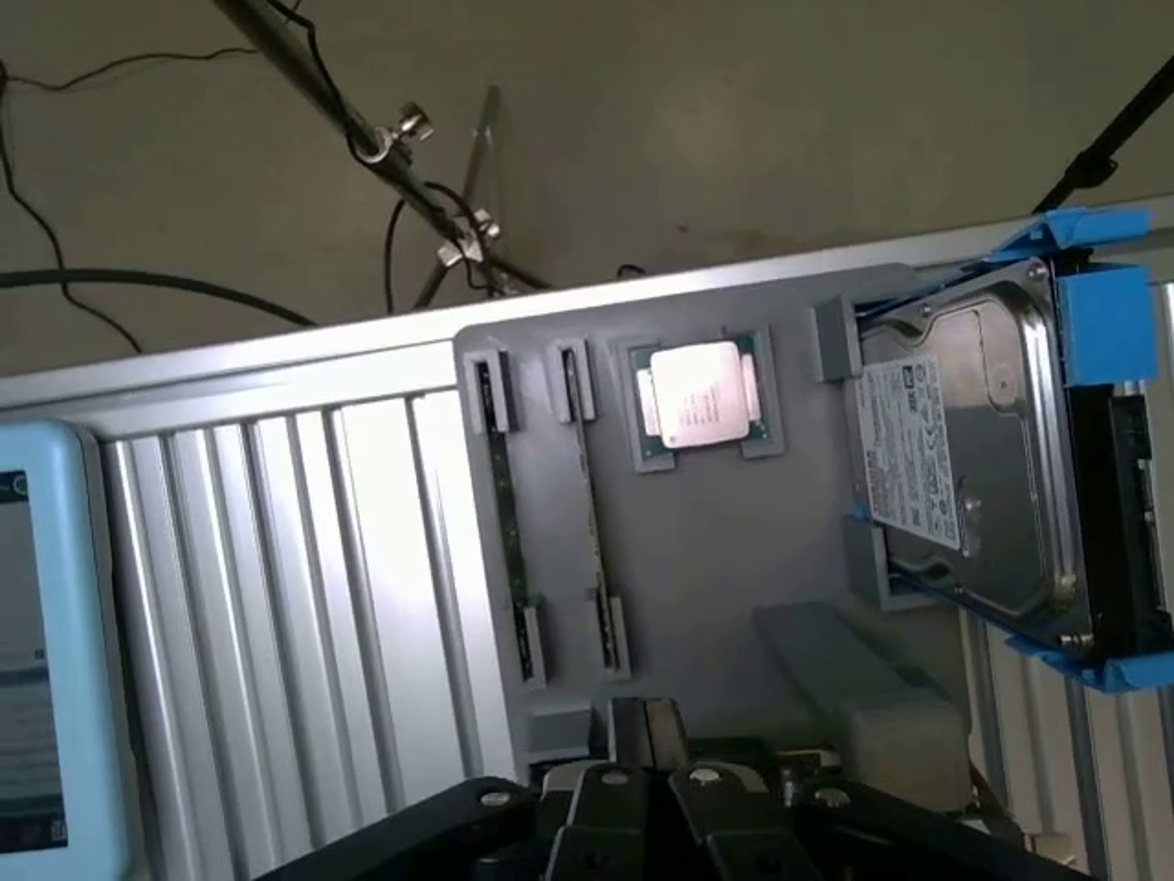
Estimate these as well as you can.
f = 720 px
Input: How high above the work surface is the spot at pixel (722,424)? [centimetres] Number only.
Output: 2.1
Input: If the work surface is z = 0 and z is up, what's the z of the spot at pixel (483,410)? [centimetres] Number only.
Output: 2.5
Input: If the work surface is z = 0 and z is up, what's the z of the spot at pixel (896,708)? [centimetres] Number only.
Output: 14.1
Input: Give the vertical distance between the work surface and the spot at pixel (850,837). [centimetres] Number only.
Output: 23.5
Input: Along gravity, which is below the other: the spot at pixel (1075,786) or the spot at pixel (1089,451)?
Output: spot at pixel (1075,786)
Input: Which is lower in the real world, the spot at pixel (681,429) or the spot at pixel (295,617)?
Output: spot at pixel (295,617)
